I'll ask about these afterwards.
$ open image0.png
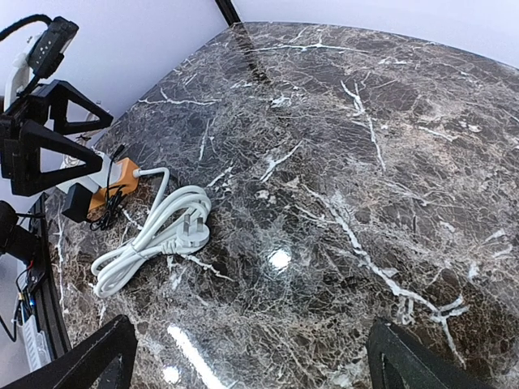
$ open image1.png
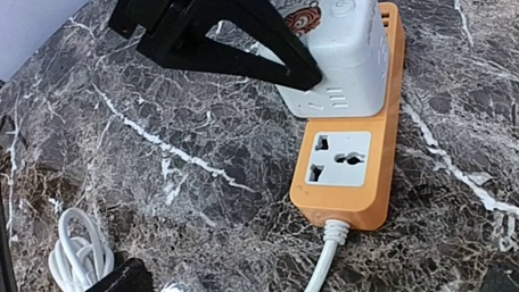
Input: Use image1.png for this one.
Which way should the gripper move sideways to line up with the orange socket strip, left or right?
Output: right
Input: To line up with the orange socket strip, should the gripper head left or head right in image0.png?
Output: left
